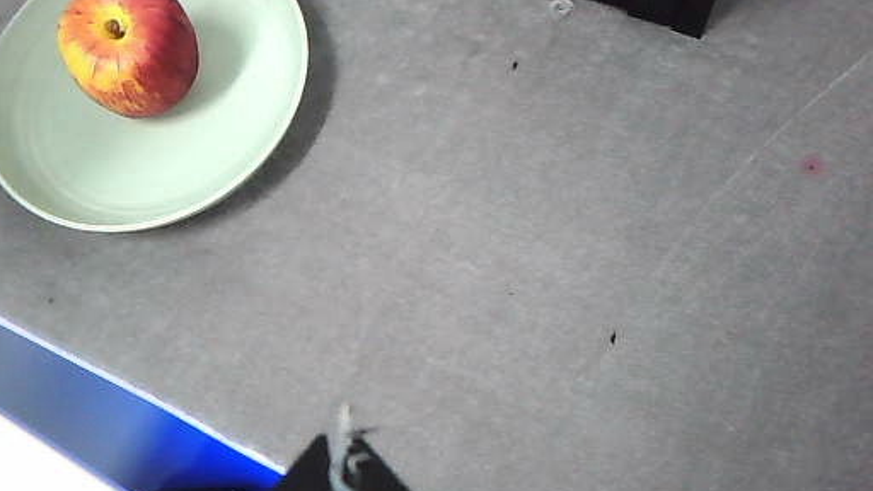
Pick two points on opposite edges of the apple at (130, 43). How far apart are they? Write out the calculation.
Actual size ≈ 6.9 cm
Edge pixels: (83, 91), (174, 0)
Size in pixels = √((174 - 83)² + (91 - 0)²) = 129 px
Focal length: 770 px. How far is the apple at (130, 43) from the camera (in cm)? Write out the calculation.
Depth = focal length · actual size / size in pixels = 770 · 6.9 / 129 = 41.2 cm
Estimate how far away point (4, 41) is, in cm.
46.9
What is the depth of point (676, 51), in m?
0.42
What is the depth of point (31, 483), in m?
0.40
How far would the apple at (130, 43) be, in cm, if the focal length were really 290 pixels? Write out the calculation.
Depth = focal length · actual size / size in pixels = 290 · 6.9 / 129 = 15.5 cm
